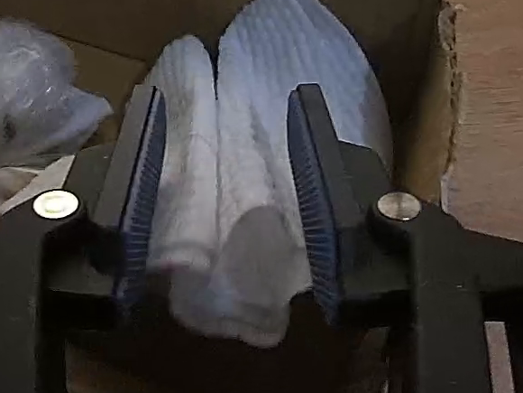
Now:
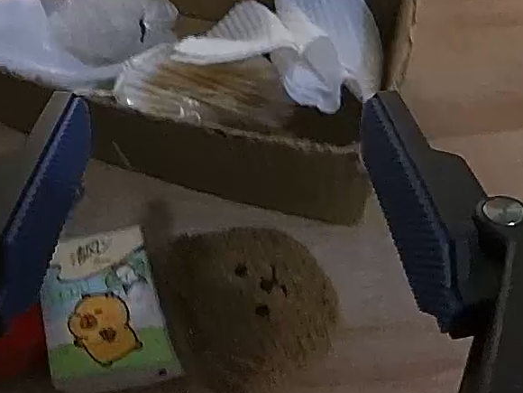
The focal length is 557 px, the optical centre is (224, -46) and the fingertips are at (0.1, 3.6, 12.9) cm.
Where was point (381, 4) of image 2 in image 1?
[394, 64]
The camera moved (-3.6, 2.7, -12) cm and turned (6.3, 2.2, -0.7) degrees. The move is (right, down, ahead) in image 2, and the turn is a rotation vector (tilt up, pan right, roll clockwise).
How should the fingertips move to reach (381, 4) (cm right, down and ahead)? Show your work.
Same point in image 1: (394, 64)
Lens distortion: small
With the camera's turn undone = (394, 64) rotated by (-6.3, -2.2, 0.7) degrees = (374, 130)
Disparity in y = 130 − 4 = 126 px
Pixels from centre = 130 − (-46) = 176 px
Depth = (focal length × move down − pixels from centre × move ahead) ÷ disparity = (557 × 2.7 − 176 × (-12)) ÷ 126 = (1503.9 − (-2112)) ÷ 126 = 3615.9 ÷ 126 = 28.7 cm
Right of the camera ≈ 8.4 cm
Down from the camera ≈ 2.7 cm
From the fingertips = (right, down, depth) − fingertips = (8.4, 2.7, 28.7) − (0.1, 3.6, 12.9) = (8.3, -0.9, 15.8) cm
Would the fingertips close on that exact spot? no
